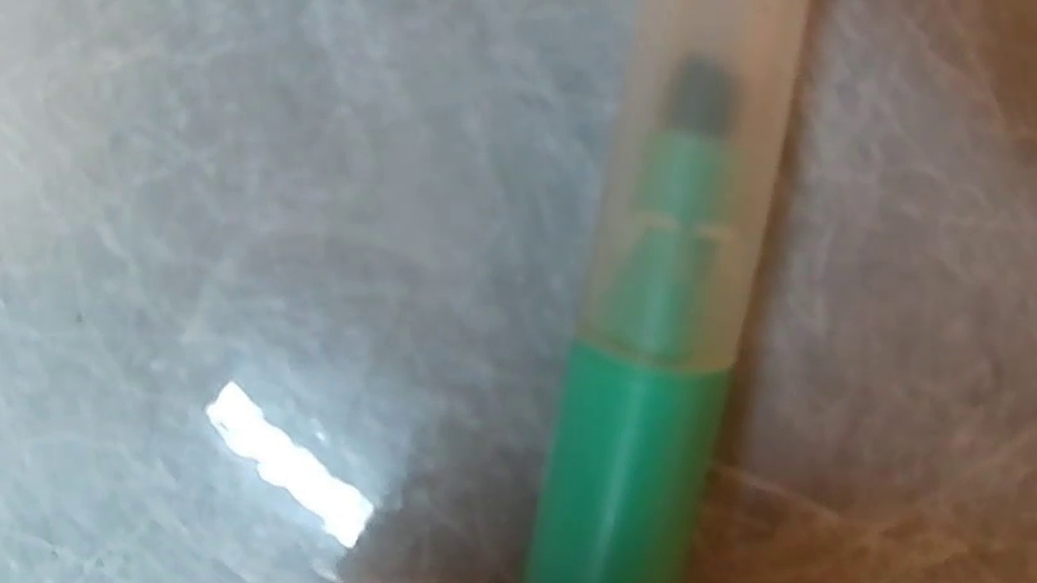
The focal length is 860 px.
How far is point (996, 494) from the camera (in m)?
0.084
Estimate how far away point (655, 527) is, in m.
0.077
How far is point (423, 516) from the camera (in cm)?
8.9
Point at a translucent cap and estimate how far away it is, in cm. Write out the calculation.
Pixel: (701, 124)
Opposite edges: (614, 143), (776, 176)
Size in pixels = sqrt((776 - 614)**2 + (176 - 143)**2) = 165 px
Physical size ~ 1.6 cm
Distance = focal length * physical size / size in pixels = 860 * 1.6 / 165 = 8.3 cm
